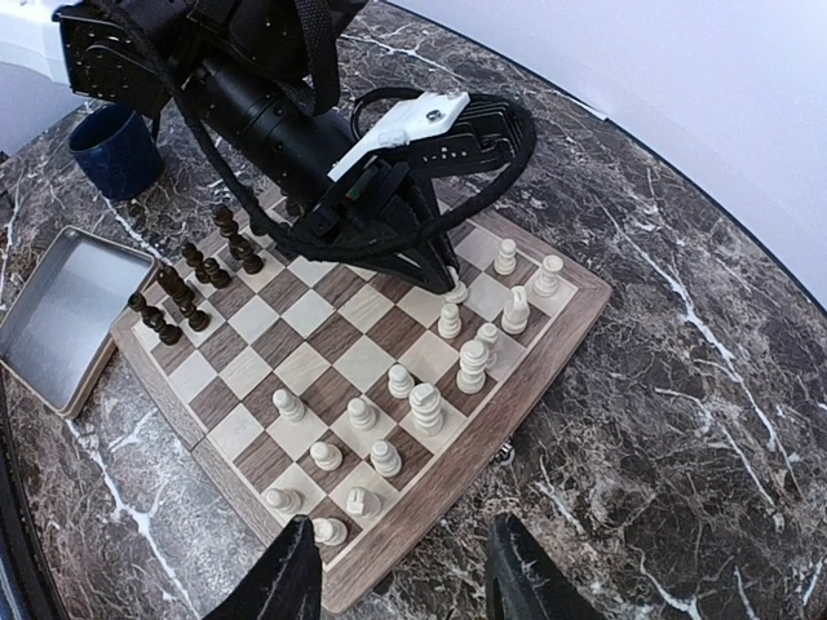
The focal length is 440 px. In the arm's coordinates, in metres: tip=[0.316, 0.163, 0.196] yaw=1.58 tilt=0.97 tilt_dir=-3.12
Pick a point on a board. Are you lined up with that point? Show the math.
Board: pixel (319, 330)
Spot straight below the gripper: (412, 539)
Gap right in the picture ≈ -0.063 m
Gap up in the picture ≈ 0.138 m
Picture right, in the arm's axes = (cos(yaw), sin(yaw)) = (cos(1.58), sin(1.58)) = (-0.009, 1.000)
Picture up, in the arm's axes = (-sin(yaw), cos(yaw)) = (-1.000, -0.009)
Move = gap right × picture right + gap up × picture up = -0.063 × (-0.009, 1.000) + 0.138 × (-1.000, -0.009) = (-0.137, -0.064) m
Goal = tip + move = (0.316, 0.163) + (-0.137, -0.064) = (0.179, 0.099) m
Distance to move = √((-0.137)² + (-0.064)²) = 0.151 m
Lined up (within 0.02 m)? 0.151 ≥ 0.02, so no
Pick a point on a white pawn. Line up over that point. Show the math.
White pawn: pixel (449, 326)
Spot straight below the gripper: (412, 539)
Gap right in the picture ≈ 0.025 m
Gap up in the picture ≈ 0.133 m
Picture right, in the arm's axes = (cos(yaw), sin(yaw)) = (cos(1.58), sin(1.58)) = (-0.009, 1.000)
Picture up, in the arm's axes = (-sin(yaw), cos(yaw)) = (-1.000, -0.009)
Move = gap right × picture right + gap up × picture up = 0.025 × (-0.009, 1.000) + 0.133 × (-1.000, -0.009) = (-0.133, 0.024) m
Goal = tip + move = (0.316, 0.163) + (-0.133, 0.024) = (0.183, 0.187) m
Distance to move = √((-0.133)² + 0.024²) = 0.135 m
Lined up before moving (within 0.02 m)? 0.135 ≥ 0.02, so no
